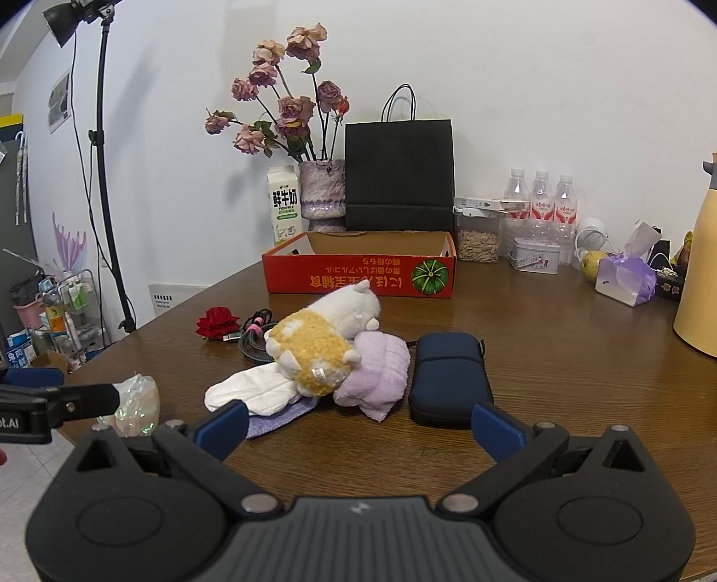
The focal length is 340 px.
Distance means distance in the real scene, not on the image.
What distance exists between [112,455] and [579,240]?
0.865 metres

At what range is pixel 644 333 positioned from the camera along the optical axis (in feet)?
1.284

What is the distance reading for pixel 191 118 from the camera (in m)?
0.978

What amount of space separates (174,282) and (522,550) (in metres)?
1.437

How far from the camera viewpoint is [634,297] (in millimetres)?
479

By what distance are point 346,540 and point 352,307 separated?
0.935 feet

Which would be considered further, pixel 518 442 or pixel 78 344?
pixel 78 344

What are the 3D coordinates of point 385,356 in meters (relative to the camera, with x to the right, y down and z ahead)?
(0.024, 0.058, 0.297)

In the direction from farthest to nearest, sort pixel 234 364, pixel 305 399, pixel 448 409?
pixel 234 364, pixel 305 399, pixel 448 409

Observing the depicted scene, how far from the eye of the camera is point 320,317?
1.027 feet

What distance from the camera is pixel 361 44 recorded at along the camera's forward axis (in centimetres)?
74.5

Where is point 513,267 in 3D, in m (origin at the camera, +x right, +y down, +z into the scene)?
(0.342, -0.058, 0.704)

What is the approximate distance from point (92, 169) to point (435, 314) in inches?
68.33

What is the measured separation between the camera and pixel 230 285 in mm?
672

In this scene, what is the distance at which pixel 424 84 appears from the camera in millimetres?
740

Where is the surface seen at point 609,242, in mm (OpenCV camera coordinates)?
(581, -127, 637)

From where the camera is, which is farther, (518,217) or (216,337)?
(518,217)

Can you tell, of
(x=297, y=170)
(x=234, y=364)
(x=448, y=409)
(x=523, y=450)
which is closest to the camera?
(x=523, y=450)

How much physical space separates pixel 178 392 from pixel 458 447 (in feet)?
0.956

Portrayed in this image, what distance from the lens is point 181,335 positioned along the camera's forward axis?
0.461 m

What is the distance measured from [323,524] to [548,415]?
294mm

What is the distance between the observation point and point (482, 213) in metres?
0.697

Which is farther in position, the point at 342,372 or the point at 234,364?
the point at 234,364
